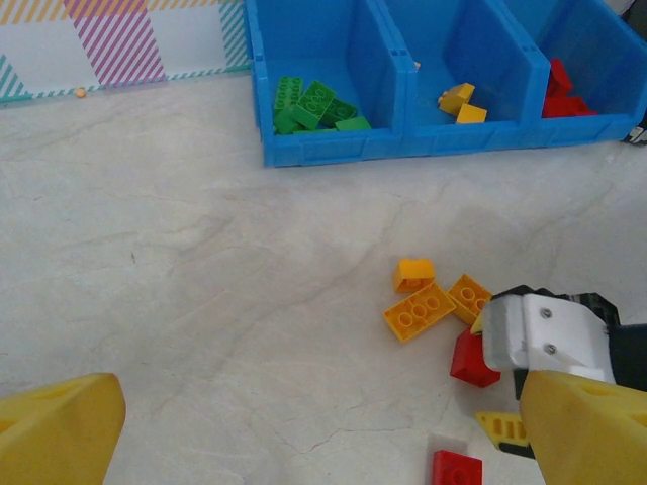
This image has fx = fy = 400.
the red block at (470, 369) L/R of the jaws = right
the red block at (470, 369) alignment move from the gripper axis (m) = 0.125 to the right, 0.163 down
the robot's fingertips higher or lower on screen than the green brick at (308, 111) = lower
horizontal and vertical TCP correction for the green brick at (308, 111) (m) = 0.010 to the left, 0.011 up
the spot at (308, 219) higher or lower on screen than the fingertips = higher
